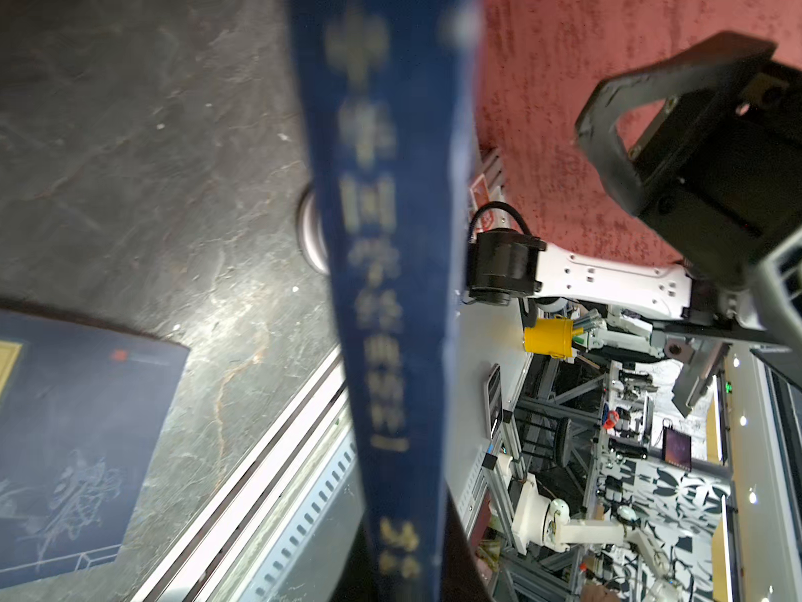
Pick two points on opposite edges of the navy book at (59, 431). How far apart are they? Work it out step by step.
Actual size ~ 13.7 cm
Edge pixels: (59, 321), (59, 574)
Size in pixels = 574 - 321 = 253 px
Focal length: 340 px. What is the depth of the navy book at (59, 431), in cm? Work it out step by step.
Distance = focal length * actual size / size in pixels = 340 * 13.7 / 253 = 18.4 cm
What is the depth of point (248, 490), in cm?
29.5
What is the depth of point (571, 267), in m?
0.41
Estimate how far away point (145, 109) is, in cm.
21.6
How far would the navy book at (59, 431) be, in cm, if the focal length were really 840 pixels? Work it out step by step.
Distance = focal length * actual size / size in pixels = 840 * 13.7 / 253 = 45.5 cm
